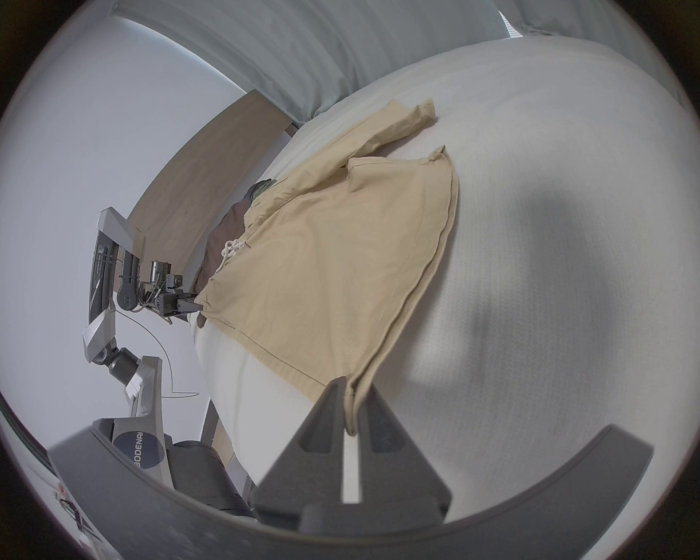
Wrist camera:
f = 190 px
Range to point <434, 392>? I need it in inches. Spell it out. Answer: Four inches
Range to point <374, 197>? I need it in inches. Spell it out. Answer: Seven inches
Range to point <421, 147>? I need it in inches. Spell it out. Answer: Seven inches
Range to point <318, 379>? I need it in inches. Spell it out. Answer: Five inches
